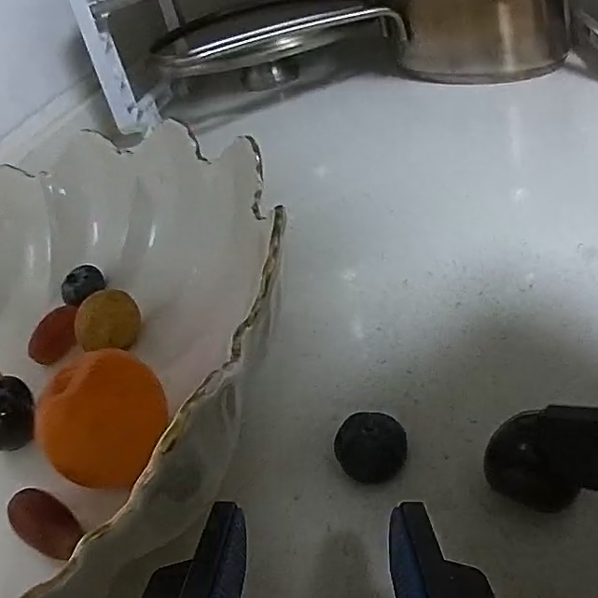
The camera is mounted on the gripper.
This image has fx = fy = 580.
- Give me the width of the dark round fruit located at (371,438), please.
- My estimate is 2.2 cm.
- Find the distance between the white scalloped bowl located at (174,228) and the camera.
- About 23.4 cm.
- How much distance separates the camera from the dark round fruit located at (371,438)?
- 16.8 cm, roughly.
